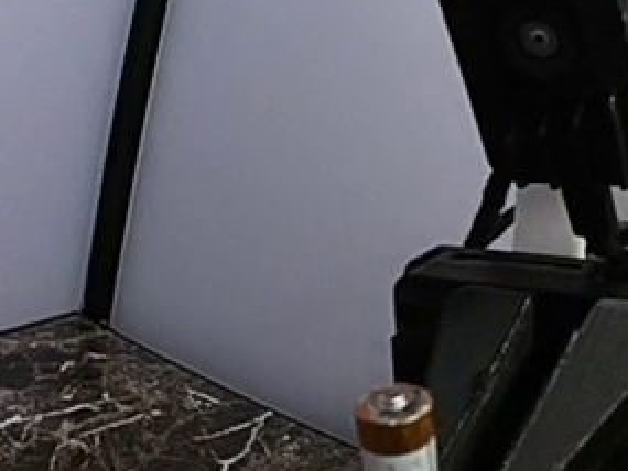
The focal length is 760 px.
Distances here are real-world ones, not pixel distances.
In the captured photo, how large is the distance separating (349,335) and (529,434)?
2.471 ft

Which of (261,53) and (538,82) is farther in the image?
(261,53)

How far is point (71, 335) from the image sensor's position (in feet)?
2.902

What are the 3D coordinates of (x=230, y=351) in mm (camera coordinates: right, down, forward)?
(-106, 147, 950)

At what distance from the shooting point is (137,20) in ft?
3.027

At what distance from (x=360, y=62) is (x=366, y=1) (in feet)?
0.227

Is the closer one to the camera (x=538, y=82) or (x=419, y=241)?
(x=538, y=82)

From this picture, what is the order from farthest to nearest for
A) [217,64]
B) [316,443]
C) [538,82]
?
[217,64]
[316,443]
[538,82]

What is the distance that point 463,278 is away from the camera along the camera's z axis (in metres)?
0.167

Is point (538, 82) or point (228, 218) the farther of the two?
point (228, 218)

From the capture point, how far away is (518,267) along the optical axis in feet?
0.552

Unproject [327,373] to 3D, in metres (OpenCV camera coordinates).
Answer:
(0.016, 0.163, 0.889)

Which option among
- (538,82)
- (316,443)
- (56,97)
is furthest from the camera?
(56,97)

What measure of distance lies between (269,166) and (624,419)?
785mm

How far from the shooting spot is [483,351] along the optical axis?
144mm

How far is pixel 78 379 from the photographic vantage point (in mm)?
781

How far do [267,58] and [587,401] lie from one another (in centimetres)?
79.5

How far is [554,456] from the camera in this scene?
0.383ft

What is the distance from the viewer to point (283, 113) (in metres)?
0.875

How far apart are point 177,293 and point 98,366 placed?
184mm

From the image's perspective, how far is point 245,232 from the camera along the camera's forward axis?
36.25 inches

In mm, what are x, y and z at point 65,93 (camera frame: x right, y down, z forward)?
(-298, -166, 859)

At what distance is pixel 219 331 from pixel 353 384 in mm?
191
